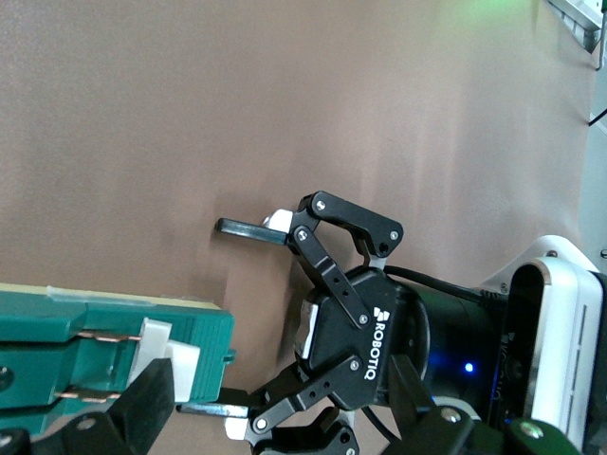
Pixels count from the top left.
Input: Can you tell how far the surface at <151, 186> is from the camera? A rough figure will do.
Output: 19 cm
Input: Find the distance between the surface at <416, 299> and the camera. A rough figure will do.
Output: 20 cm
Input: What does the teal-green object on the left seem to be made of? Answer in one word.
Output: Plastic
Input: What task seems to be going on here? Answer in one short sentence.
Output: A robot gripper seems to be handling or working on a teal-green object on a table.
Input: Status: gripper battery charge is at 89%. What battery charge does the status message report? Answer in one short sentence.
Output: The gripper battery charge is at 89%.
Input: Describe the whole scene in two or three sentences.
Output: A black two-fingered robot gripper reaches in from the right over a plain brownish surface, with one finger next to a teal-green object that has white parts and copper-coloured strips. A white and black piece of the robot is at the right, and parts of another dark gripper show along the bottom edge.
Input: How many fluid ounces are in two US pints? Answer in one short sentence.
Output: Two US pints contain 32 US fluid ounces.
